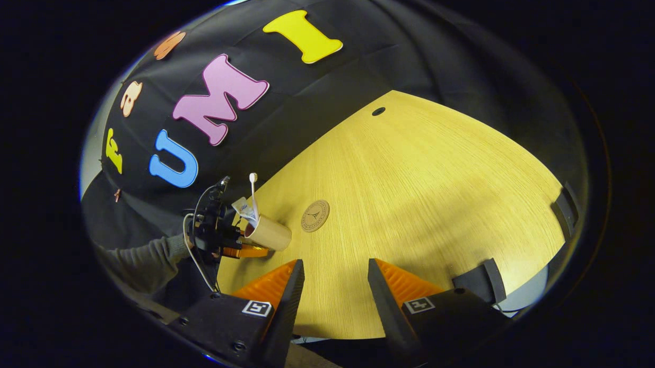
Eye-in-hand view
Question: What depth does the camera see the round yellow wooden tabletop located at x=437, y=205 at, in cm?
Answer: I'd say 20.8 centimetres.

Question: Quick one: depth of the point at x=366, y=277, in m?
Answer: It's about 0.212 metres away.

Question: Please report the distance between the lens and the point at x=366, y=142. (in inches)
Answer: Somewhere near 17.8 inches.

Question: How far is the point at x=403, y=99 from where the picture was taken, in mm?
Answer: 464 millimetres from the camera.

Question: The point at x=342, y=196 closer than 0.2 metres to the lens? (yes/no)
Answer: No

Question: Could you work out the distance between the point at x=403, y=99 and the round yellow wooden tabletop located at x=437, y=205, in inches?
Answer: roughly 17.8 inches

